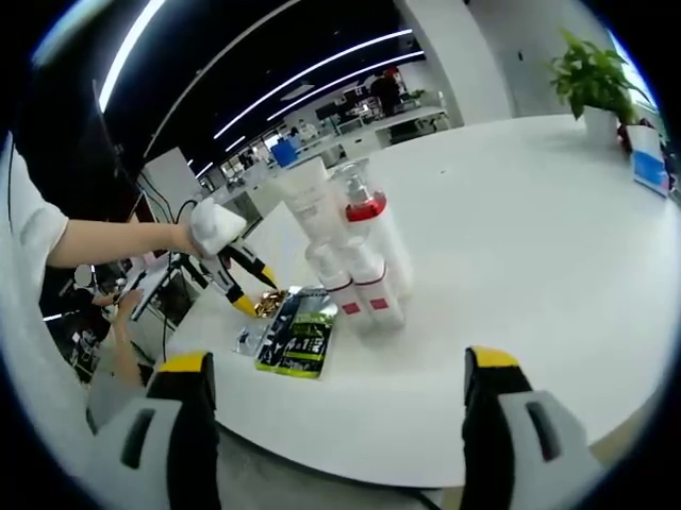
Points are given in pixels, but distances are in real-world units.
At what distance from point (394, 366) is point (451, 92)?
8.988 ft

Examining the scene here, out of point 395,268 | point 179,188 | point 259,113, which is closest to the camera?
point 395,268

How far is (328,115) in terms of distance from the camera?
4200mm

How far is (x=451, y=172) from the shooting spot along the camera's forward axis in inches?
18.72

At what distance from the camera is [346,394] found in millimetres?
191

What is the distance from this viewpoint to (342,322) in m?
0.275

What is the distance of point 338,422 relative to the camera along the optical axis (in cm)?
16.8

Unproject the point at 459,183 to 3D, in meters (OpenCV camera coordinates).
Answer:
(0.261, -0.154, 0.417)

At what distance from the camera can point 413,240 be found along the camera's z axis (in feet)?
1.117

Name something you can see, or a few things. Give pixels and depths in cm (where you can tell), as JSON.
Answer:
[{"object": "potted plant", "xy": [596, 74]}, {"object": "red-collared pump bottle", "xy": [367, 213], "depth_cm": 20.2}, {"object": "green packet", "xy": [301, 332], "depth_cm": 28.7}]

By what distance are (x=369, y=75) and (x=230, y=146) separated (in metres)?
3.695

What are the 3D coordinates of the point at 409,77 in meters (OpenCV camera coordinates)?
(1.533, -3.867, 3.540)

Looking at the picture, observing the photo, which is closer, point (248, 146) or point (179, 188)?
point (179, 188)

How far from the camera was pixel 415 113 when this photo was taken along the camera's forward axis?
7.717ft

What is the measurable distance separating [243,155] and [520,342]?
5580mm

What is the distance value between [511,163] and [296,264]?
1.850ft

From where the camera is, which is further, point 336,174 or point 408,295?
point 408,295

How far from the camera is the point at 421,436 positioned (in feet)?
0.416
